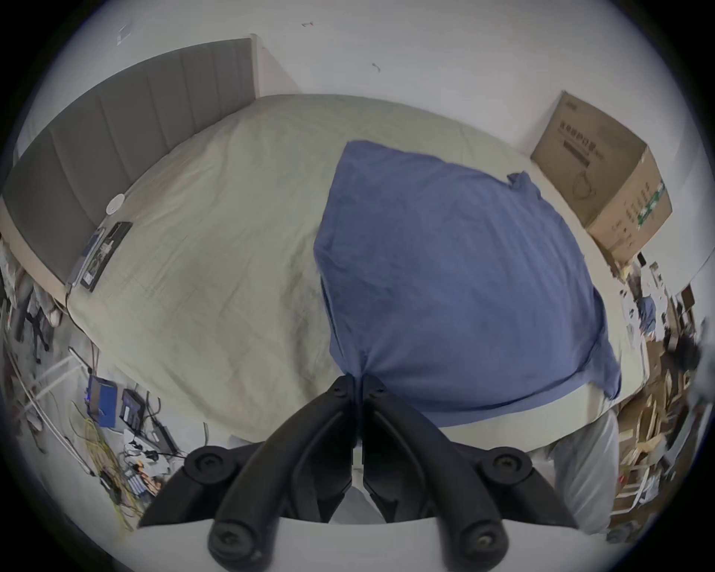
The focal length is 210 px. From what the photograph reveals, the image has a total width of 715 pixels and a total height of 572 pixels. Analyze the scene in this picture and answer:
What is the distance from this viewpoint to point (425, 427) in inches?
2.42

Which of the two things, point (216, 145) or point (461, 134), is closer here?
point (216, 145)

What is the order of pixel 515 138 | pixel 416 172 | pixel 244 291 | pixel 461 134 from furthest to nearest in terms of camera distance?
pixel 515 138 > pixel 461 134 > pixel 416 172 > pixel 244 291

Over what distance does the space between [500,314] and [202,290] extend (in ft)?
1.139

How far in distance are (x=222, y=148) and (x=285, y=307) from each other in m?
0.428

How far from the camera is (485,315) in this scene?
22.2 centimetres

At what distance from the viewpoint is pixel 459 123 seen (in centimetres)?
70.7

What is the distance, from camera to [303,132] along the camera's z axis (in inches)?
15.43

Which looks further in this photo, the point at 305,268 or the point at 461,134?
the point at 461,134

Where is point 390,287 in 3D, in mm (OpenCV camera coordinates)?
(35, 1, 222)

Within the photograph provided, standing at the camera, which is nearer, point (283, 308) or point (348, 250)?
point (283, 308)

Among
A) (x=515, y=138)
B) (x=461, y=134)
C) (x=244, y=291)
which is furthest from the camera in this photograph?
(x=515, y=138)

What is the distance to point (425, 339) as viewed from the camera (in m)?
0.198

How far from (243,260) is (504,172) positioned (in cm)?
67.7

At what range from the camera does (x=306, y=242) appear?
231mm

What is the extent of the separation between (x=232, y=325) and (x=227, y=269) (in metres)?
0.064

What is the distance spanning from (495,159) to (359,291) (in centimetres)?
67.1

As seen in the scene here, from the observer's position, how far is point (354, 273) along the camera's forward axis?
0.224m

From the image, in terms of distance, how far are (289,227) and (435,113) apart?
1020mm

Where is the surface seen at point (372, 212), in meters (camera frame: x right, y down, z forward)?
(0.019, -0.100, 0.272)

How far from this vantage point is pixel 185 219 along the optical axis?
0.753ft

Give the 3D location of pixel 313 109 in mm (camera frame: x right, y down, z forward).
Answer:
(-144, -570, 514)

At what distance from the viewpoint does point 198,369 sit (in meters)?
0.154
